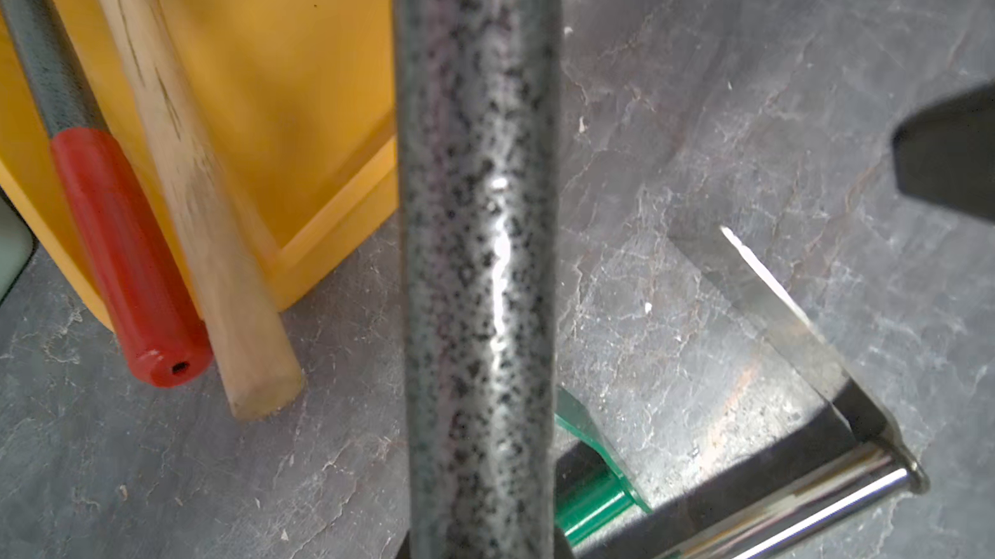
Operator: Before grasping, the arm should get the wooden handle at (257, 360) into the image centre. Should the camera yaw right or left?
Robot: left
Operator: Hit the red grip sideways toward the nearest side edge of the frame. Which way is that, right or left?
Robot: left
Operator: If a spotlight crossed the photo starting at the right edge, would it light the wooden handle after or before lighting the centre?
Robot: after
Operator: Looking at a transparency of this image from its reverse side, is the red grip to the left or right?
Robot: right
